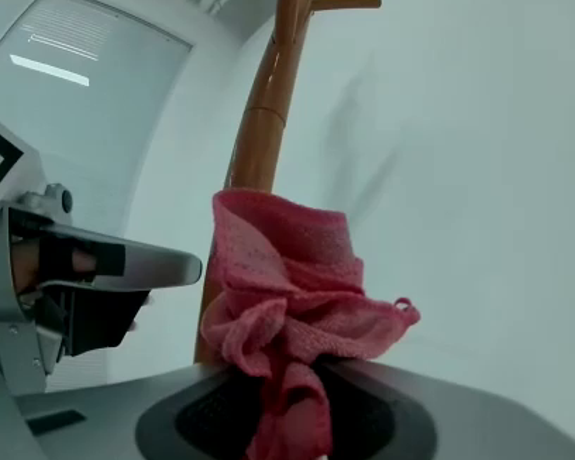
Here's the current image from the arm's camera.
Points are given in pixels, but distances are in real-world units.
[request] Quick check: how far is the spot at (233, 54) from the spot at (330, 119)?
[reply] Approximately 1.252 meters.
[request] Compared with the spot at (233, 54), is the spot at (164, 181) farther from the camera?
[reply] no
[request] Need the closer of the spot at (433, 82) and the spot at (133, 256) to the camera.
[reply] Going with the spot at (133, 256).
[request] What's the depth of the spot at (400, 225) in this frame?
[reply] It's 0.299 meters away.
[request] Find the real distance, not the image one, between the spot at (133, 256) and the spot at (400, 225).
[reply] The distance is about 0.325 meters.
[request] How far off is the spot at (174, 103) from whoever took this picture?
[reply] Approximately 0.991 meters.
